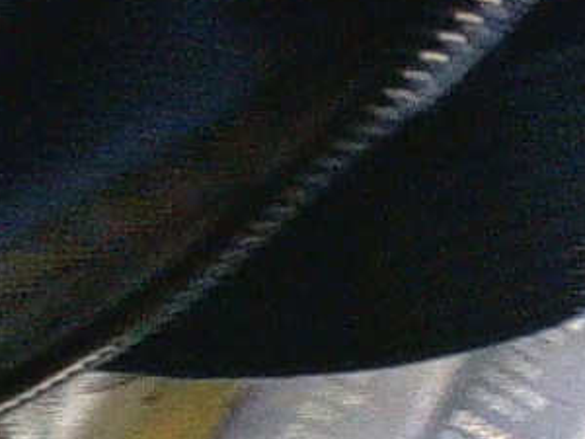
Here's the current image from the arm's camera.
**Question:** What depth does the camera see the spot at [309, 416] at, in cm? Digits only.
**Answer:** 10.2

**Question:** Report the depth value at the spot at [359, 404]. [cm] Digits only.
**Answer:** 10.5

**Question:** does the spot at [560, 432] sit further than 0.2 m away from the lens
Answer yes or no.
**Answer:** No.

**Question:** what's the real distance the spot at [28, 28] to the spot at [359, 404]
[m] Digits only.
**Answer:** 0.063

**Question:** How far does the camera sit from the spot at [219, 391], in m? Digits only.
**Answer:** 0.097

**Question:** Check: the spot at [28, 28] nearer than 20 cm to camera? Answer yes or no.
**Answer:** Yes.

